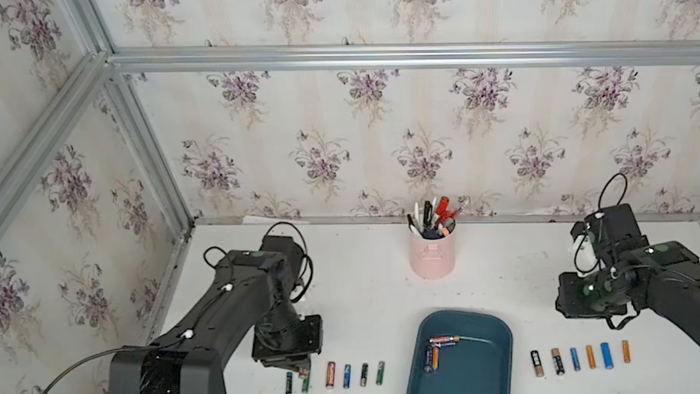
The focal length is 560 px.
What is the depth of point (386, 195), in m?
1.229
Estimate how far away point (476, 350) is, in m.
1.014
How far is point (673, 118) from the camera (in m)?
1.092
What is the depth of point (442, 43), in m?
0.967
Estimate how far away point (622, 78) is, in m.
1.036
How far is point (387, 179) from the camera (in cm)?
120.0
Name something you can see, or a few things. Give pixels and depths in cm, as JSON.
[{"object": "pink pen holder cup", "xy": [431, 261], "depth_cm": 109.3}]
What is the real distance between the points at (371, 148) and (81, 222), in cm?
52.7
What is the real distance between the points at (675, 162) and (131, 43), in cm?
104.9
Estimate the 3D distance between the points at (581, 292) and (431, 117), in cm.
48.0
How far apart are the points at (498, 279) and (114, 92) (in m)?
0.779
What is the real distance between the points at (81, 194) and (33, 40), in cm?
23.7
